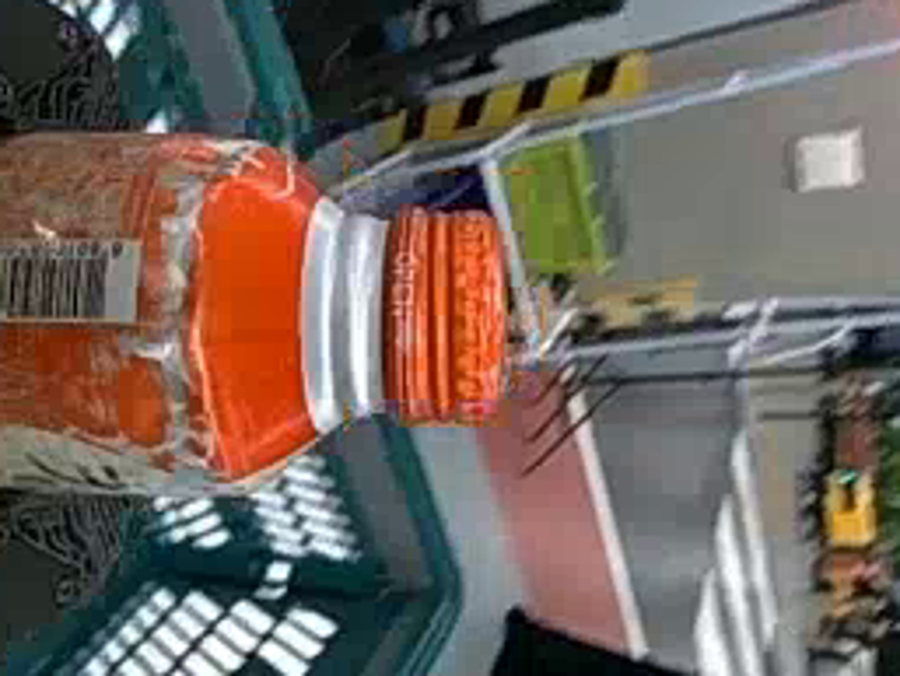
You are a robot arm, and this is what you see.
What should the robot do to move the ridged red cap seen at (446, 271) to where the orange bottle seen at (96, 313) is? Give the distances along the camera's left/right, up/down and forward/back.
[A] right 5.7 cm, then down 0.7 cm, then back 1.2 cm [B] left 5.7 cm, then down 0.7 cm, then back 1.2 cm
[B] left 5.7 cm, then down 0.7 cm, then back 1.2 cm

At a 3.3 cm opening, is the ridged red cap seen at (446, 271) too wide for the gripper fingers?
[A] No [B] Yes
[A] No

